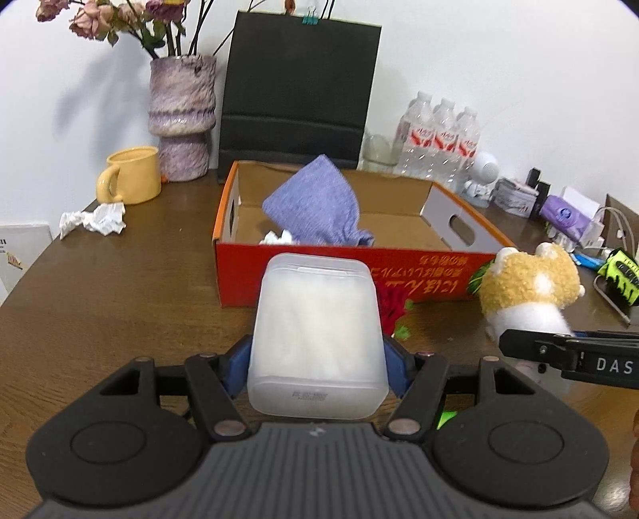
Query: Which is the more compact object in reality, the white tissue pack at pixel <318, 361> or the vase?
1. the vase
2. the white tissue pack
Result: 2
Query: To be placed on the vase, does the red cardboard box at pixel <431, 238> have to go down or up in the frame?
1. down
2. up
Result: 2
Query: Which direction, right or left, would a robot push the yellow mug to get it to the white tissue pack?
1. left
2. right
Result: 2
Query: relative to the camera, is the vase farther or closer than the white tissue pack?
1. farther
2. closer
Result: 1
